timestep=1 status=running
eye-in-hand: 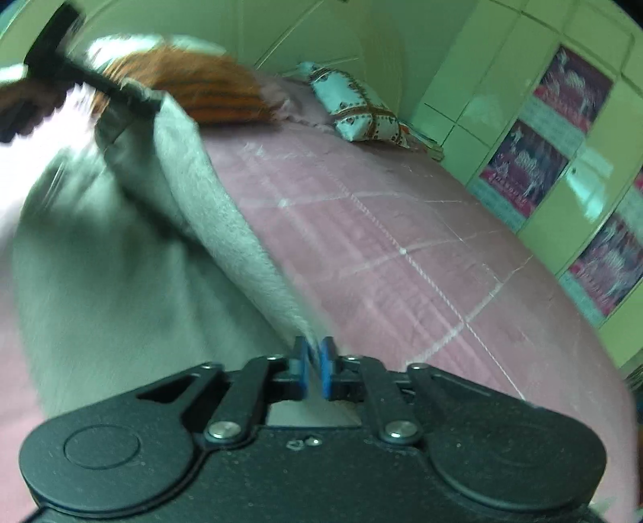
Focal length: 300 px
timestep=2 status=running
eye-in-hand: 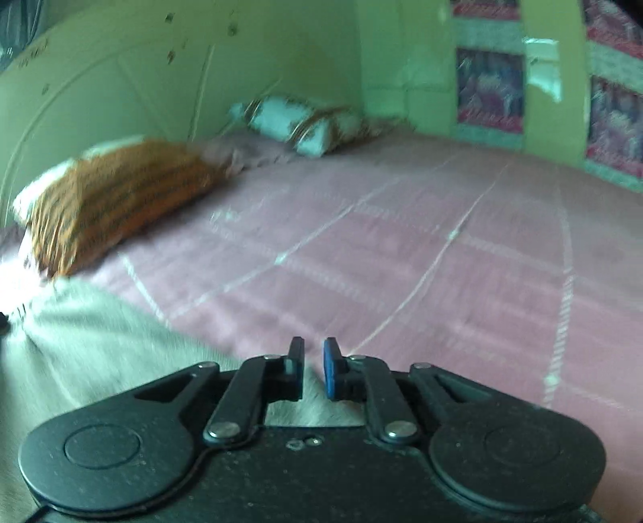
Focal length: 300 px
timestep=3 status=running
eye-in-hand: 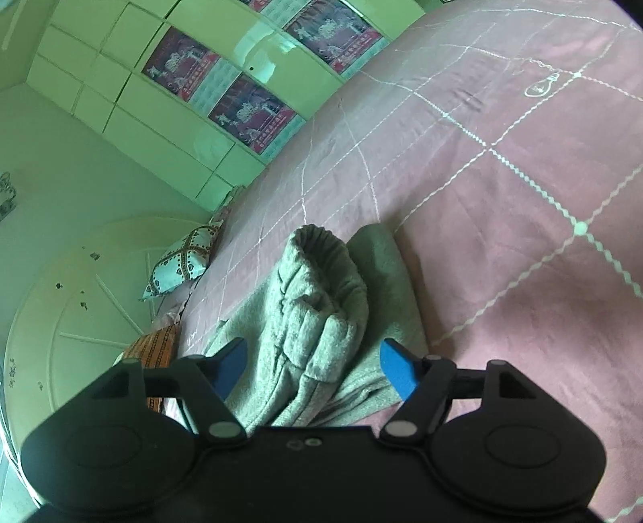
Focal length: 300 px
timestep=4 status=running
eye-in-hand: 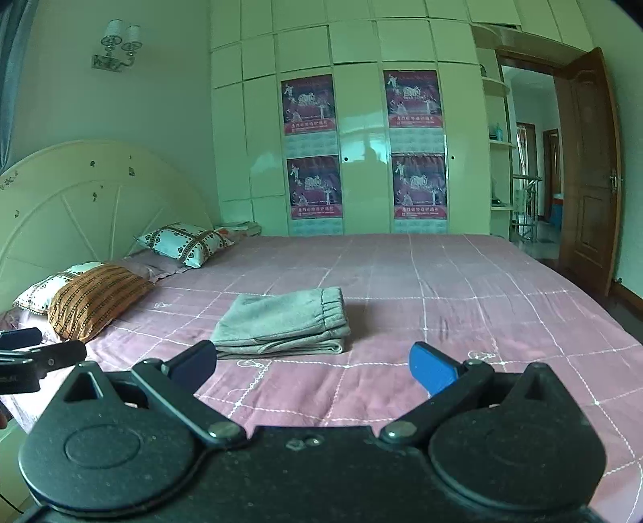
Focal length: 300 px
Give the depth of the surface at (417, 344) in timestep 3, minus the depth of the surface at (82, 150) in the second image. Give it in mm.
-457 mm
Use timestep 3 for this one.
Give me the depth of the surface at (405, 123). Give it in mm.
426 mm
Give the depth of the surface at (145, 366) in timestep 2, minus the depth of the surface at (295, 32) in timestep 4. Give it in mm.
-1505 mm
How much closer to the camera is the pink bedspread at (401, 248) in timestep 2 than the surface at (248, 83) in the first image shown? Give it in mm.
224 mm
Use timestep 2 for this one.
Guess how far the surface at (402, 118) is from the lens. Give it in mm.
1554 mm
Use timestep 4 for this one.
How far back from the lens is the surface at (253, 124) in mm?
2042 mm
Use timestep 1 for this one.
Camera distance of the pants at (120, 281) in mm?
238 mm
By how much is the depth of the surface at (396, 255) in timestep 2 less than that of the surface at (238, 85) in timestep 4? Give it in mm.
1603 mm
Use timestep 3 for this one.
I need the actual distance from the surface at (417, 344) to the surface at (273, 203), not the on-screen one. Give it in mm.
669 mm
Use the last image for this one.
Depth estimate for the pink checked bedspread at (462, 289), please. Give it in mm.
787 mm
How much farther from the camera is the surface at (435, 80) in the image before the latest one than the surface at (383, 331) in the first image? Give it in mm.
67 mm
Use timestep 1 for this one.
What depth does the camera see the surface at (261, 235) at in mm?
385 mm
